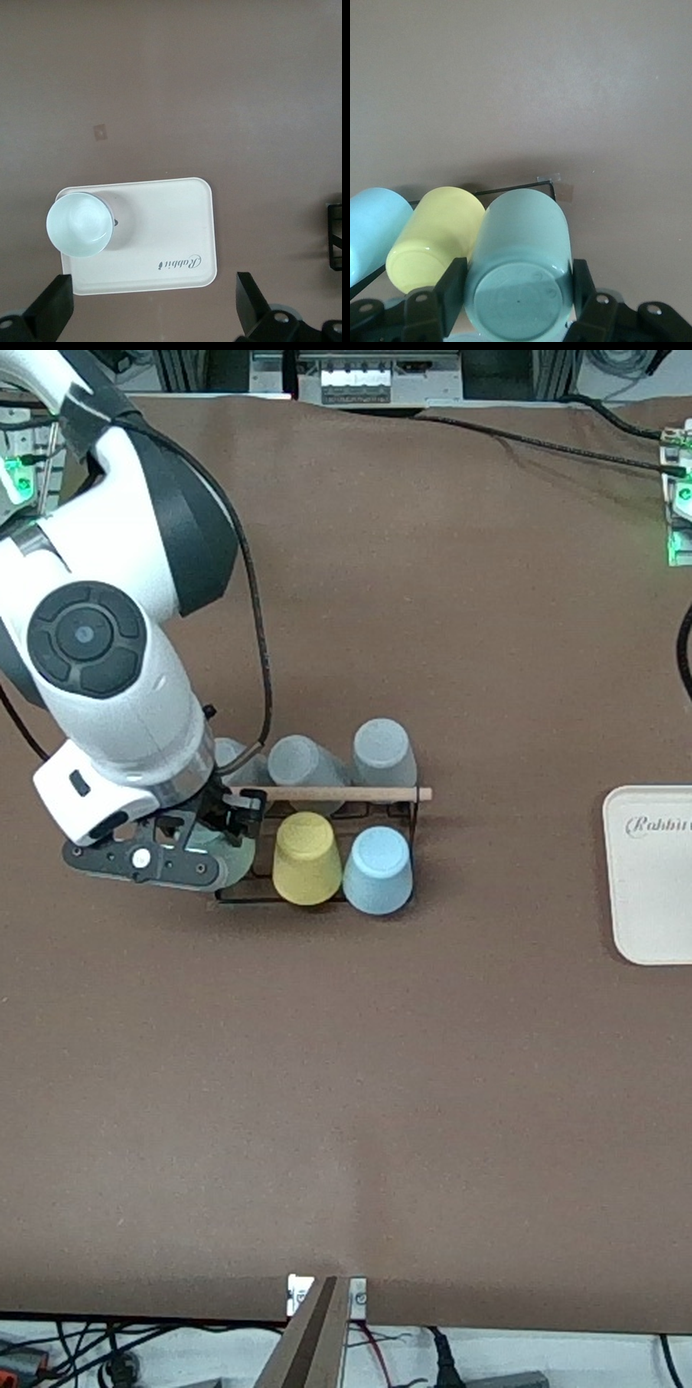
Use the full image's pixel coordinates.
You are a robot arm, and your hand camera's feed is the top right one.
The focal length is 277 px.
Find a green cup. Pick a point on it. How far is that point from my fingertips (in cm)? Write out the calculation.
Where the fingertips would meet: at (521, 272), depth ≈ 16.4 cm
Green cup: at (519, 274), depth ≈ 12.9 cm
Ahead = object depth - fingertip depth = 12.9 - 16.4 = -3.5 cm
Right of the fingertips ≈ 0.1 cm
Down from the fingertips ≈ -1.2 cm
Straight-line distance = √(ahead² + right² + down²) = √((-3.5)² + 0.1² + (-1.2)²) = 3.7 cm
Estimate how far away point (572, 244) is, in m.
0.374
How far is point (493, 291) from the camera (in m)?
0.130
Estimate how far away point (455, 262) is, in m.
0.147
